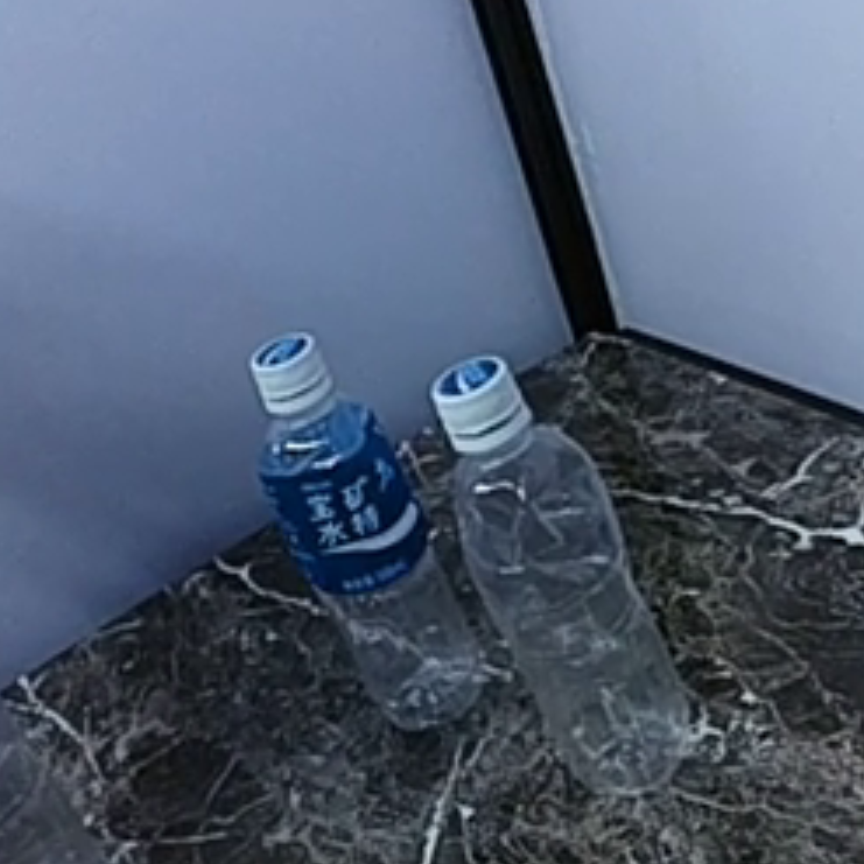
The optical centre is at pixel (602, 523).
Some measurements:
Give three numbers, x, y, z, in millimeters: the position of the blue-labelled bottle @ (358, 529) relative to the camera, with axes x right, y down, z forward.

-108, 2, 532

